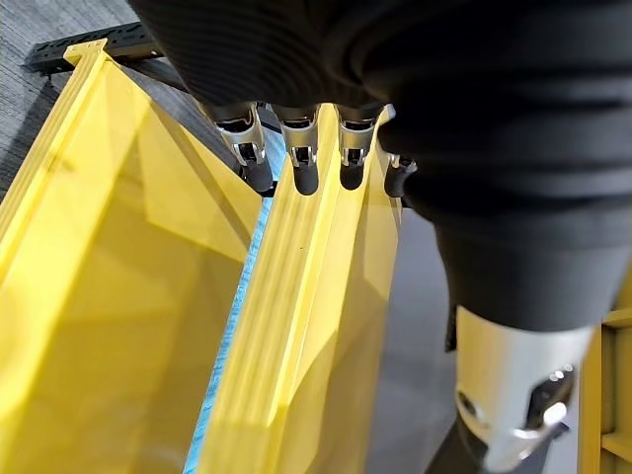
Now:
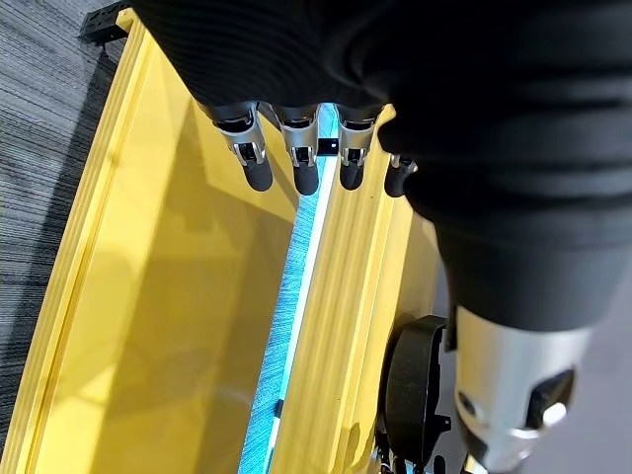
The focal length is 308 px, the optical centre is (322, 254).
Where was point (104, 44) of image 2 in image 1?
[50, 75]
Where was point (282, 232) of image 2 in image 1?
[232, 271]
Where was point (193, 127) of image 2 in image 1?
[136, 162]
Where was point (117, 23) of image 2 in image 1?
[64, 57]
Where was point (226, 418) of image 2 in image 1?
out of view
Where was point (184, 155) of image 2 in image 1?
[122, 191]
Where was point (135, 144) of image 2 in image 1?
[66, 177]
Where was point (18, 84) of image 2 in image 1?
out of view
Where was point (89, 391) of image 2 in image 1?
out of view
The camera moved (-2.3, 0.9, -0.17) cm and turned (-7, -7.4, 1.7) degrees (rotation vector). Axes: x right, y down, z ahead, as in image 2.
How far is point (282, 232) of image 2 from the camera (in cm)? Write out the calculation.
In image 1: (232, 271)
Lens distortion: small
Corrected for the turn = (232, 271) rotated by (7, 7.4, -1.7) degrees = (274, 235)
Disparity in x = 274 - 282 = -8 px, too small to triangulate
Estimated depth ≈ 70.7 cm
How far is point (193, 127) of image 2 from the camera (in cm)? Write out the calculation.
In image 1: (136, 162)
Lens distortion: small
Corrected for the turn = (136, 162) rotated by (7, 7.4, -1.7) degrees = (177, 132)
Disparity in x = 177 - 193 = -16 px
Pixels from centre = 177 - 322 = -145 px
Depth = (focal length × move right - pixels from centre × move ahead) / disparity = (308 × (-2.3) - (-145) × (-0.17)) / (-16) = (-708.4 - 24.65) / (-16) = -733.05 / (-16) = 45.8 cm
